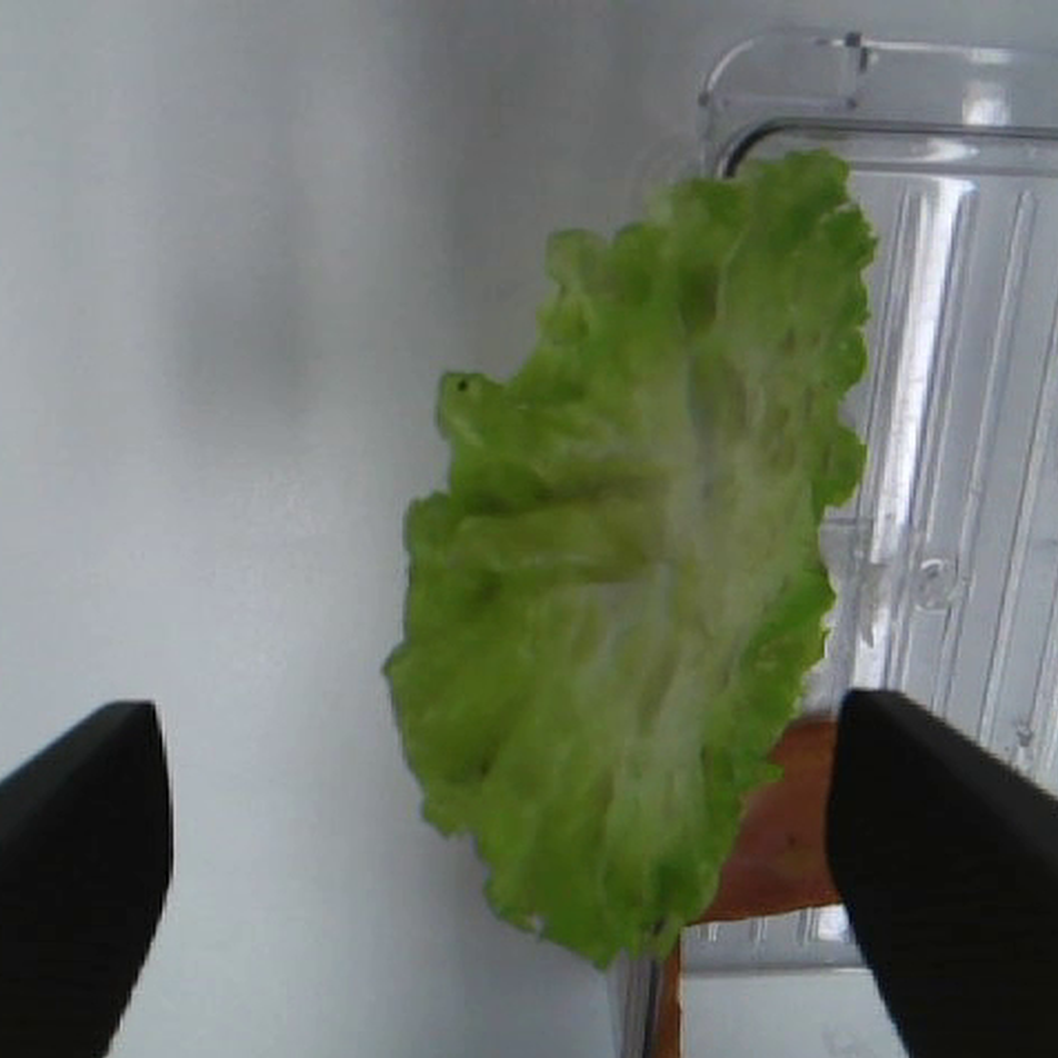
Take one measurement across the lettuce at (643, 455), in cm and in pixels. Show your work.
Physical size ≈ 10.0 cm
Opposite edges: (538, 933), (705, 177)
Size in the image = √((705 − 538)² + (933 − 177)²) = 774 px
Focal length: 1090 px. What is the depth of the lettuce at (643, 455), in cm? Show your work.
Distance = focal length × physical size / size in the image = 1090 × 10.0 / 774 = 14.1 cm
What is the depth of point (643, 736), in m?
0.152
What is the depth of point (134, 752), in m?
0.108
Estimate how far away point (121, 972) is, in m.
0.106
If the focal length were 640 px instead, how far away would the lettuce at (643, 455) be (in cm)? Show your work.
Distance = focal length × physical size / size in the image = 640 × 10.0 / 774 = 8.3 cm
